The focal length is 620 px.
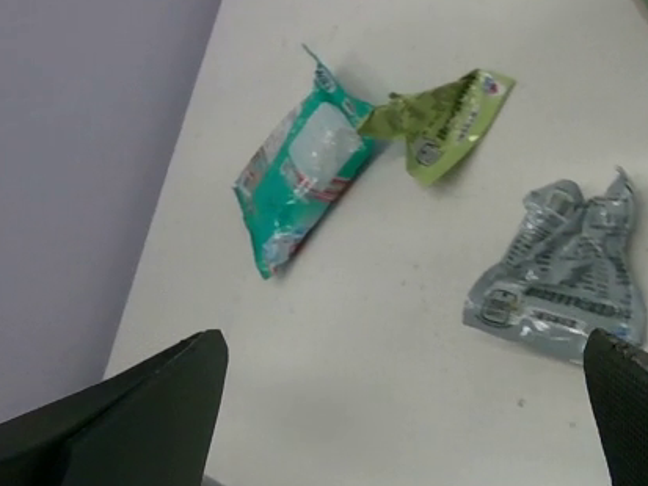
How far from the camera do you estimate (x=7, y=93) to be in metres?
0.762

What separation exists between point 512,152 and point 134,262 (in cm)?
60.1

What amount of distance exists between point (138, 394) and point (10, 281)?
0.729 meters

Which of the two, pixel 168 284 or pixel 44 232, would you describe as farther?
pixel 44 232

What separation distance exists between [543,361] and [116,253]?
645 millimetres

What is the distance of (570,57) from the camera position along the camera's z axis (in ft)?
1.172

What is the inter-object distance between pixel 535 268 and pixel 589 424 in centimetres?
8.0

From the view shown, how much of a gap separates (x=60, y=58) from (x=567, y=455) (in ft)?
2.452

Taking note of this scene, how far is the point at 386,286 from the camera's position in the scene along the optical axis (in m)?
0.422

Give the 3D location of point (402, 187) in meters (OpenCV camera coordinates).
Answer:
(0.057, -0.040, 0.443)

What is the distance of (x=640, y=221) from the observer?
288 millimetres

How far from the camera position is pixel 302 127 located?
0.513 metres

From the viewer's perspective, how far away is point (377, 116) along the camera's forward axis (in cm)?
42.4

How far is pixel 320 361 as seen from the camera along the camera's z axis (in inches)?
17.80

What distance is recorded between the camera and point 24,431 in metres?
0.092

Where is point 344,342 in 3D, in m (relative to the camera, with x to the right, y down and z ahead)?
(0.015, 0.071, 0.439)

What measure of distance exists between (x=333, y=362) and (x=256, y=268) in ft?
0.508

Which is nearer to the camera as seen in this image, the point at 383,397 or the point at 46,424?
the point at 46,424

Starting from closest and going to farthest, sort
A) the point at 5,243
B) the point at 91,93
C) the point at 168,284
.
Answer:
the point at 168,284 → the point at 5,243 → the point at 91,93

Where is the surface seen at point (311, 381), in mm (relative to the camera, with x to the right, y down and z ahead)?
(-8, 102, 453)

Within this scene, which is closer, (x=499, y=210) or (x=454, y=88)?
(x=499, y=210)

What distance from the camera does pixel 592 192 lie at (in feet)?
1.036

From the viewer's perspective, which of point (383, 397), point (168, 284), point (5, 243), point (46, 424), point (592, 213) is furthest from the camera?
point (5, 243)
